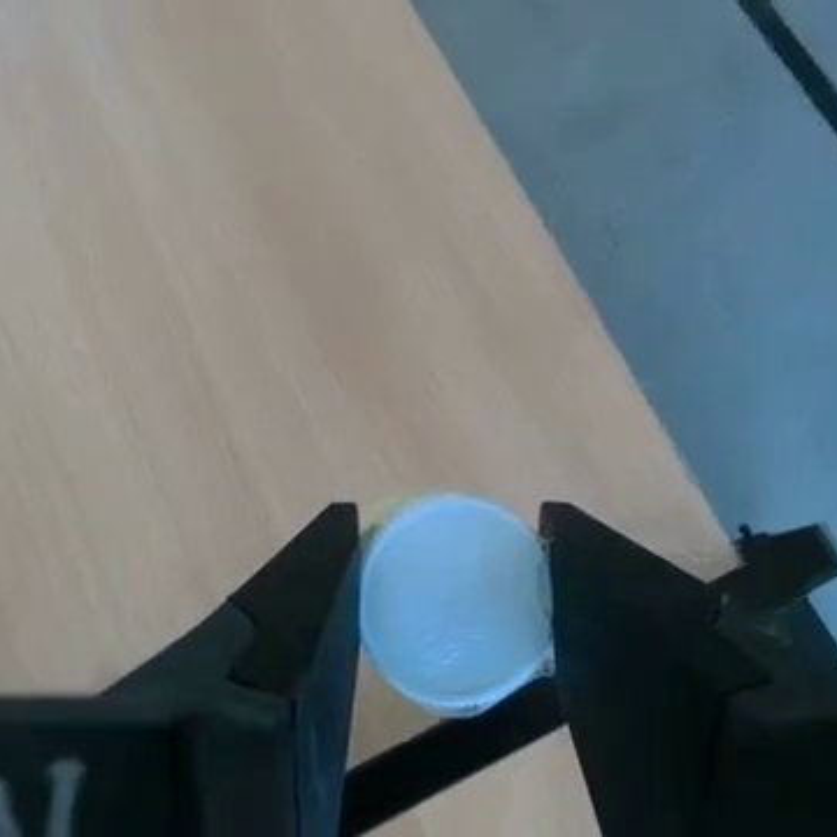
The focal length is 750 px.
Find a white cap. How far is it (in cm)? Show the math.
Location: (454, 582)
Edge pixels: (456, 496), (456, 714)
Span in the image = 714 - 496 = 218 px
Actual span: about 2.7 cm
Distance = focal length * actual span / span in the image = 750 * 2.7 / 218 = 9.3 cm
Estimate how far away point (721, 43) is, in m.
1.469
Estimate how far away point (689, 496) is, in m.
0.192
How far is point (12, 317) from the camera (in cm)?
19.3
